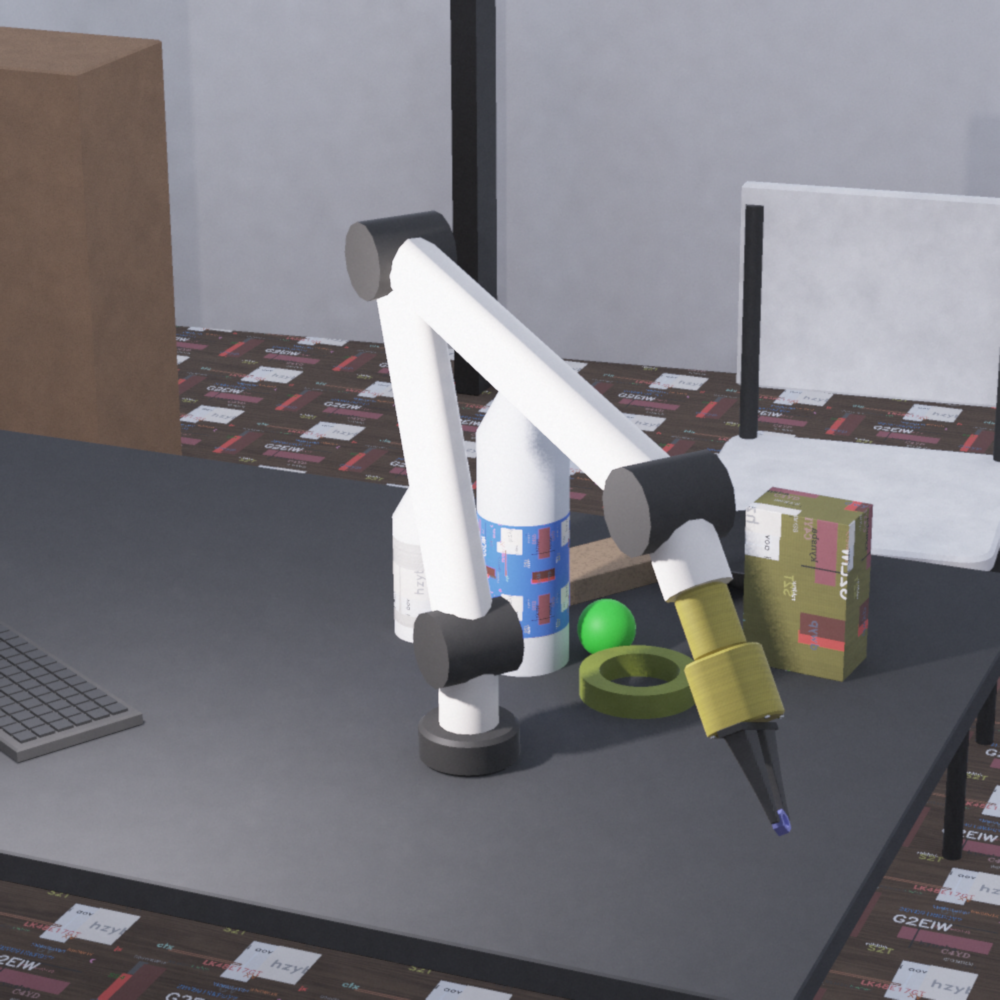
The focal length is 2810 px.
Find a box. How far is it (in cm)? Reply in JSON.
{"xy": [808, 581], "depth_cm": 265.6}
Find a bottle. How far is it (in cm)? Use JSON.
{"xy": [526, 530], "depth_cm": 263.6}
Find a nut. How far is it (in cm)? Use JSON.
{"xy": [782, 824], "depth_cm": 206.5}
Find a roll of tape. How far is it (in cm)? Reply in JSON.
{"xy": [636, 697], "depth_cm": 259.4}
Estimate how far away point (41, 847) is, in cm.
237.4
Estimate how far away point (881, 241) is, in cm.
407.0
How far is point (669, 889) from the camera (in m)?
2.301
